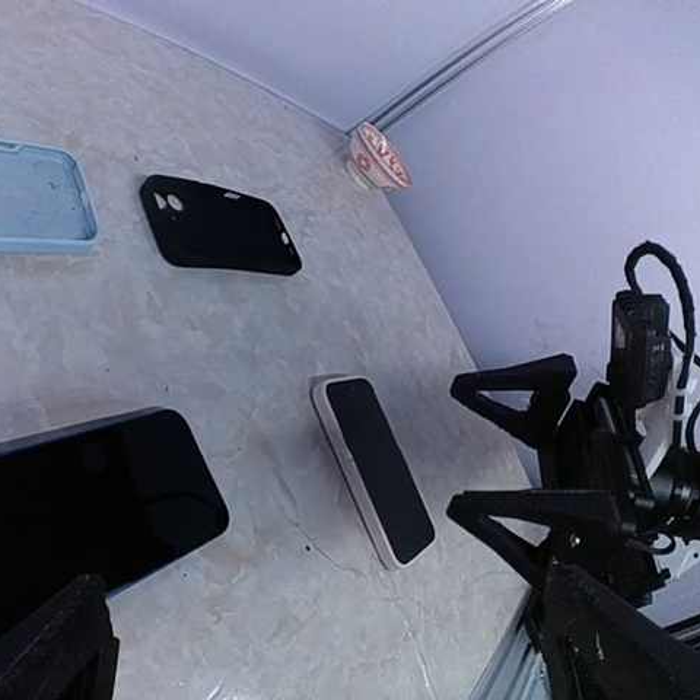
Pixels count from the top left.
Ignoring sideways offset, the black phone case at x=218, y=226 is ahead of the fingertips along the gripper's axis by 0.319 meters.
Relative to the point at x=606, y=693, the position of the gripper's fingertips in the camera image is higher.
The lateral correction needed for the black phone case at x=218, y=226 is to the left.
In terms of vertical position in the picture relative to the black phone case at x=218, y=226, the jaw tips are further down.
